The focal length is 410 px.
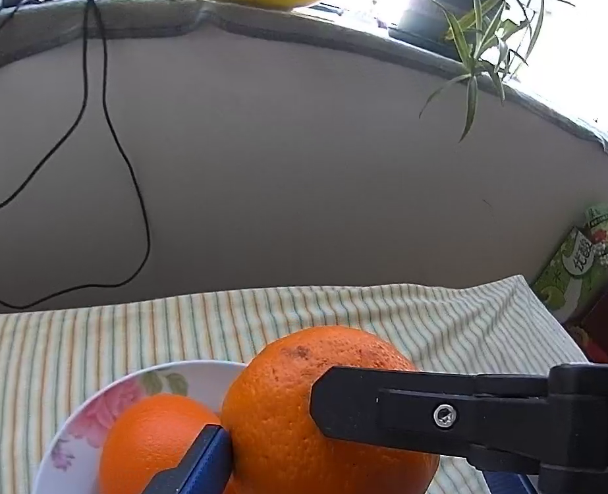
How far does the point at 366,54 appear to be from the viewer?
399mm

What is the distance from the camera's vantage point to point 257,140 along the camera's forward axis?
43.0 centimetres

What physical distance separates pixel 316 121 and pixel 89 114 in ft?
0.789

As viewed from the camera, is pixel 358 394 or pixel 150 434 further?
pixel 150 434

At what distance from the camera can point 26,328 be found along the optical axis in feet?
0.747

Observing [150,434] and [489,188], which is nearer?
[150,434]

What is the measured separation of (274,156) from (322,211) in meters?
0.104

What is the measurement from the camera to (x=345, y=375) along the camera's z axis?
88mm

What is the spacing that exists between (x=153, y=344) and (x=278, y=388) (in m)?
0.172

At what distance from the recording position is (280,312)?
0.292 m

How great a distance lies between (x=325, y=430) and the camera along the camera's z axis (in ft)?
0.285

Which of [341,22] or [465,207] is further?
[465,207]

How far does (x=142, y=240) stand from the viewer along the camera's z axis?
1.503 ft

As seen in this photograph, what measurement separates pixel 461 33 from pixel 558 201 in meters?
0.437

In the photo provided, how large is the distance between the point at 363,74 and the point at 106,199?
1.003ft

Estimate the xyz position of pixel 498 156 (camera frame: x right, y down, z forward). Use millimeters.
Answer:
(274, -141, 529)

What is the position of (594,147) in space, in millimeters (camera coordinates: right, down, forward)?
(490, -199, 560)

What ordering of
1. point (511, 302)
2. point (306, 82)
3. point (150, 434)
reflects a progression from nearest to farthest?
point (150, 434) → point (511, 302) → point (306, 82)

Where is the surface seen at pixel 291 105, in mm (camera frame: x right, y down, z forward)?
(-16, -151, 415)

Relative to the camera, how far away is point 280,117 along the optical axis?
42.1 centimetres

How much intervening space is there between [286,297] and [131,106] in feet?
0.813

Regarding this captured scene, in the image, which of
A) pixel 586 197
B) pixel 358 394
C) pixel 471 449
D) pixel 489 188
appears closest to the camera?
pixel 471 449

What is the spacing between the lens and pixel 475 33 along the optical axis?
337 millimetres
